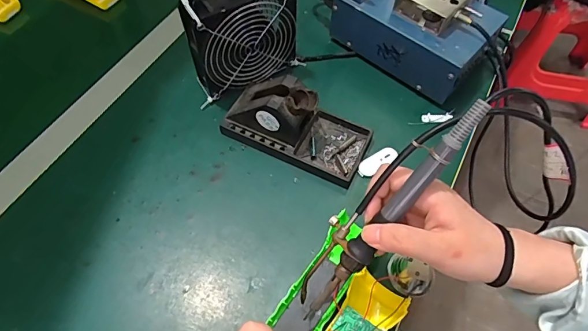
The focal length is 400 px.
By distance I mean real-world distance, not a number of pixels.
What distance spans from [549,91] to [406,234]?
1.367 meters

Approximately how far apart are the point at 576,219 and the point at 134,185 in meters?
1.414

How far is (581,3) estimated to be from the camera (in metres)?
1.100

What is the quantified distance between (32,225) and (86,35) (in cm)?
31.5

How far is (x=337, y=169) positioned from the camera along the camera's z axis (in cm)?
43.2

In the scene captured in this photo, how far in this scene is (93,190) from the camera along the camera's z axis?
0.425 m

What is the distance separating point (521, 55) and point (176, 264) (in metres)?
1.299

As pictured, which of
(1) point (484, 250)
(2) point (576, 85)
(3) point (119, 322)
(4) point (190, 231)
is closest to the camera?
(1) point (484, 250)

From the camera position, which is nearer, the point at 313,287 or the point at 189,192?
the point at 313,287

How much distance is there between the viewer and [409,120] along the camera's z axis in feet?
1.575

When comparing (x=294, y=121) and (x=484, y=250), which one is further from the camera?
(x=294, y=121)

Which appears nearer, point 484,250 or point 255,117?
point 484,250

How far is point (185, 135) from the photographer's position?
0.466m

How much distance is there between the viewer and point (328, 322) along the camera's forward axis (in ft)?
1.121

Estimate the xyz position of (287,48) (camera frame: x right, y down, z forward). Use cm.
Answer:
(-0.8, -14.0, 48.1)

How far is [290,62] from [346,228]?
0.284m

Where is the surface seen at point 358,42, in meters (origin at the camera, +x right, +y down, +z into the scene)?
(0.081, -0.155, 0.507)

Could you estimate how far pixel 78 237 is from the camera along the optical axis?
1.310 feet

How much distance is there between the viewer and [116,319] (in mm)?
362

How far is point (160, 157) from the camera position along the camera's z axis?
44.9 cm

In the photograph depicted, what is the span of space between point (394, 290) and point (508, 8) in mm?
573

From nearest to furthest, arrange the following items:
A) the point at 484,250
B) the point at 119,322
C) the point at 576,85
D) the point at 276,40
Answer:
1. the point at 484,250
2. the point at 119,322
3. the point at 276,40
4. the point at 576,85

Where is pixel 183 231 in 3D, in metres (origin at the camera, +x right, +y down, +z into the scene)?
(-0.111, 0.066, 0.406)
